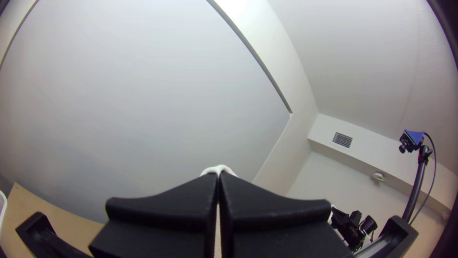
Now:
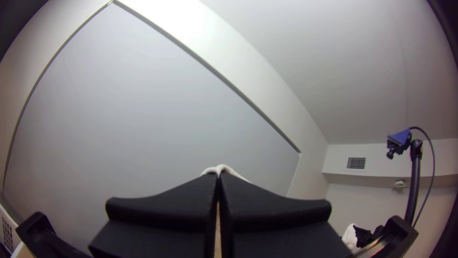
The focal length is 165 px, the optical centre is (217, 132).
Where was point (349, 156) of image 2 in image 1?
[337, 131]
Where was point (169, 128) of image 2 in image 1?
[162, 65]
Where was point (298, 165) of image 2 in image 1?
[287, 125]
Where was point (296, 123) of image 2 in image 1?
[293, 83]
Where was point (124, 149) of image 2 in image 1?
[109, 85]
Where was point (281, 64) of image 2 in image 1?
[292, 21]
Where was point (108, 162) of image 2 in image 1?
[91, 101]
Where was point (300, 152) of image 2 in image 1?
[291, 112]
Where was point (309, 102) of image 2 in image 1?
[311, 67]
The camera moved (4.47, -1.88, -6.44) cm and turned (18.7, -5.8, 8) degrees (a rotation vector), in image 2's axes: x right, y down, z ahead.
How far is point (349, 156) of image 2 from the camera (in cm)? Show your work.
Same point in image 1: (337, 131)
Lens distortion: too large to triangulate
Depth by eye ≈ 138.8 cm
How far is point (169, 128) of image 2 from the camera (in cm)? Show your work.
Same point in image 1: (162, 65)
Lens distortion: too large to triangulate
Depth by eye ≈ 79.6 cm
